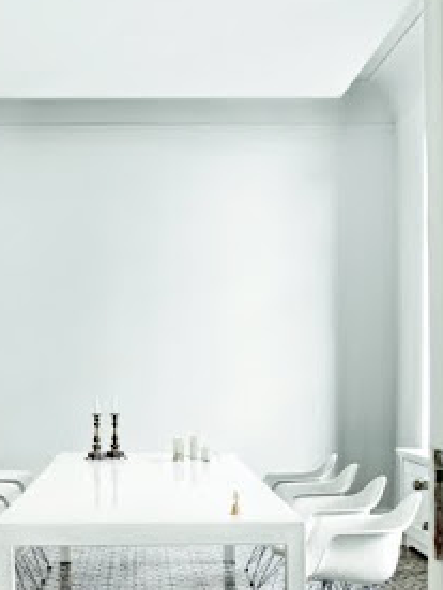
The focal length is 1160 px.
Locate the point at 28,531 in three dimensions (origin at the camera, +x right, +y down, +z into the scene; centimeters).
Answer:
(-83, 102, 491)

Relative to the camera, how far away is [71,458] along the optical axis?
8.70 m

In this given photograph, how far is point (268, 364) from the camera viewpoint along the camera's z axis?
34.9 ft

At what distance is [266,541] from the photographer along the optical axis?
16.2 feet

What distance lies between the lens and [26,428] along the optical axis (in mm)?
10469

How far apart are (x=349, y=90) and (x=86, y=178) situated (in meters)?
2.56

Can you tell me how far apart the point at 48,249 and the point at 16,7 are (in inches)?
137

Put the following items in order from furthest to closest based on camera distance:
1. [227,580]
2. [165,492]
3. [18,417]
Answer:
[18,417]
[227,580]
[165,492]

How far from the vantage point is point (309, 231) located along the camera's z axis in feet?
35.3

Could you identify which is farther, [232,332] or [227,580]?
[232,332]

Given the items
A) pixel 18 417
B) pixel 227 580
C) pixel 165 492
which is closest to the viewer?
pixel 165 492

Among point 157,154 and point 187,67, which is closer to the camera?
point 187,67

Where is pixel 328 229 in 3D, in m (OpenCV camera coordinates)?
(0.98, -0.59, 10.76)

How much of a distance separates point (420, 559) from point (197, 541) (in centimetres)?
449

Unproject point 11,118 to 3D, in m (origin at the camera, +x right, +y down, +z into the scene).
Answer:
(-1.91, -1.60, 10.58)

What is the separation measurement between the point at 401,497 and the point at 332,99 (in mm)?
3658

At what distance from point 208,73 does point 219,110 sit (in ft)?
5.32

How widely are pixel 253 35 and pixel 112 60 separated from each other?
116 cm

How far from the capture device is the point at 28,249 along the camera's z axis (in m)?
10.6

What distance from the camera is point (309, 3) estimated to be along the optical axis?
7.48 metres

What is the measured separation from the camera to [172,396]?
416 inches

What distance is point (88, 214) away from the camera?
34.8ft

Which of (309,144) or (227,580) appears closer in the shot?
(227,580)
